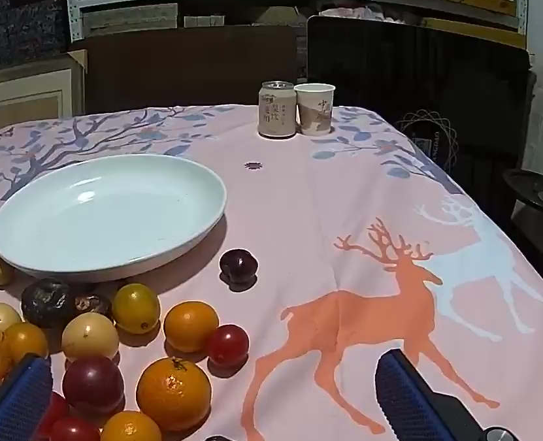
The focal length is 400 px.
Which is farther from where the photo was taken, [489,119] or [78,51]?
[489,119]

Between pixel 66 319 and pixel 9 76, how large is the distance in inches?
62.54

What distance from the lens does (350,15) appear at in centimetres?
141.7

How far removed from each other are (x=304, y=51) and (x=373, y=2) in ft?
1.228

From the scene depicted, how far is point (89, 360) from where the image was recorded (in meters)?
0.219

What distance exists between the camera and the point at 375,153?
0.617m

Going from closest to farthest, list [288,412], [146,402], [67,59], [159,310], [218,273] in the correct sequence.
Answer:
[146,402] < [288,412] < [159,310] < [218,273] < [67,59]

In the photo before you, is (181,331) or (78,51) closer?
(181,331)

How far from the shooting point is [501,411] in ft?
0.712

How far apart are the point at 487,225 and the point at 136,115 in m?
0.678

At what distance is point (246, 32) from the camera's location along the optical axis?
1412mm

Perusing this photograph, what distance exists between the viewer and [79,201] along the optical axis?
1.488ft

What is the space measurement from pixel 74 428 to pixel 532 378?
0.313 metres

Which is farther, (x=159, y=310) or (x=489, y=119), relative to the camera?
(x=489, y=119)

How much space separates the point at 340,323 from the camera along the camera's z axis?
0.299 metres

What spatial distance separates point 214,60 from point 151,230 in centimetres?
121.7

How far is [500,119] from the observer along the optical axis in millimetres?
1510

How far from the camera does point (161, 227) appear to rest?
16.05 inches

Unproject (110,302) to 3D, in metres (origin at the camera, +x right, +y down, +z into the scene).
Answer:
(-0.126, 0.064, 0.294)

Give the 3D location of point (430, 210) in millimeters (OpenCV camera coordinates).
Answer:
(196, -14, 465)

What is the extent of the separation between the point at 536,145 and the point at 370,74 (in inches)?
34.16

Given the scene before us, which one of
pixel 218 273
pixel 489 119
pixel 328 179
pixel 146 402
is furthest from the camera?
pixel 489 119

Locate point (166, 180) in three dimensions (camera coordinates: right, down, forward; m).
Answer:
(-0.129, -0.051, 0.489)
